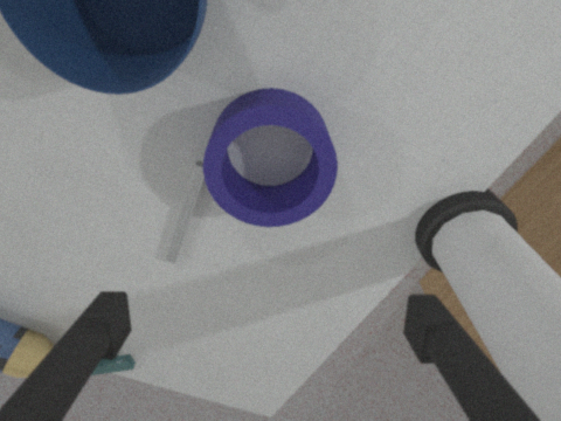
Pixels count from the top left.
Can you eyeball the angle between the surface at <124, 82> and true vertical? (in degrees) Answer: 3°
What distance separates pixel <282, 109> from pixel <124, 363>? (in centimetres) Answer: 39.9 cm
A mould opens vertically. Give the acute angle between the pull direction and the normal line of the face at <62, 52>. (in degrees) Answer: 86°
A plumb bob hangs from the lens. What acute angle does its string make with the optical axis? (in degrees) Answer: 33°
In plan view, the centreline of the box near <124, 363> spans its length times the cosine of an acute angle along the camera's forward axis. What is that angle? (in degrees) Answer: 80°
